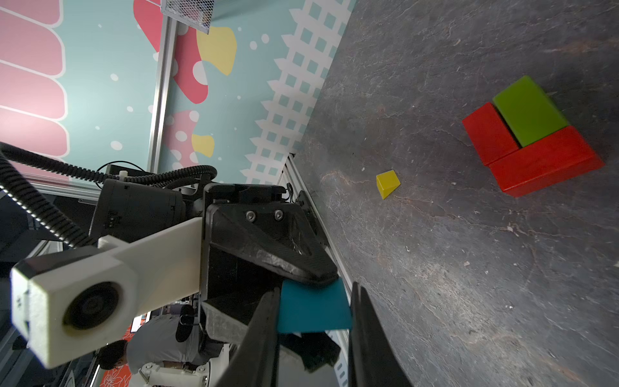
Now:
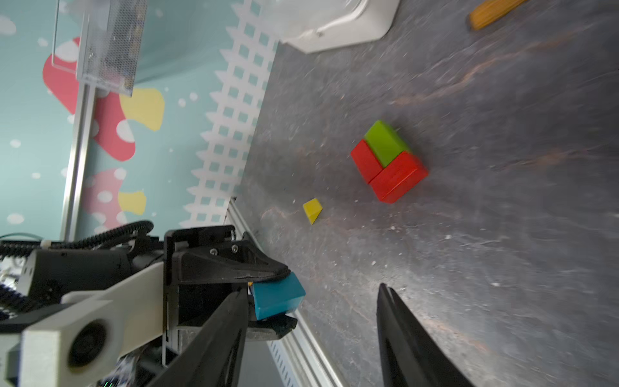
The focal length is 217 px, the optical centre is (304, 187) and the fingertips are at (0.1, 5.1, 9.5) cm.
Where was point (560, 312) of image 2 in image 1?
out of view
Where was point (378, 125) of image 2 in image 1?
[524, 84]
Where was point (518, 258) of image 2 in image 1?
out of view
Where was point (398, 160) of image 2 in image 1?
[554, 139]
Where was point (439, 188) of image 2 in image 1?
[616, 191]
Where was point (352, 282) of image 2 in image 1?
[429, 276]
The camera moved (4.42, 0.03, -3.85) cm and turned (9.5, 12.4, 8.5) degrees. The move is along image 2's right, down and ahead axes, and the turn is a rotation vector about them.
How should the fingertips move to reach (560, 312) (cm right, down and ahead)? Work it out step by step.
In image 1: out of view, so can't triangulate
Estimated depth ≈ 17.0 cm
Right of the camera ≈ 20.1 cm
Down from the camera ≈ 9.2 cm
Offset = (right, down, depth) − fingertips = (20.1, 9.2, 17.0) − (0.1, 5.1, 9.5) = (20.0, 4.1, 7.5) cm
Between the fingers? no
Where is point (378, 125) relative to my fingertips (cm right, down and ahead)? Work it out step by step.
In image 1: (524, 84)
Lens distortion: small
Without the rotation = (524, 84) rotated by (-9.5, -12.4, -8.5) degrees = (425, 116)
Disparity in x = 425 − 378 = 47 px
Pixels from centre = 425 − 304 = 121 px
Depth = (focal length × move right − pixels from centre × move ahead) ÷ disparity = (217 × 4.42 − 121 × (-3.85)) ÷ 47 = (959.14 − (-465.85)) ÷ 47 = 1424.99 ÷ 47 = 30.3 cm
Right of the camera ≈ 10.3 cm
Down from the camera ≈ -8.0 cm
Offset = (right, down, depth) − fingertips = (10.3, -8.0, 30.3) − (0.1, 5.1, 9.5) = (10.2, -13.1, 20.8) cm
Between the fingers? no
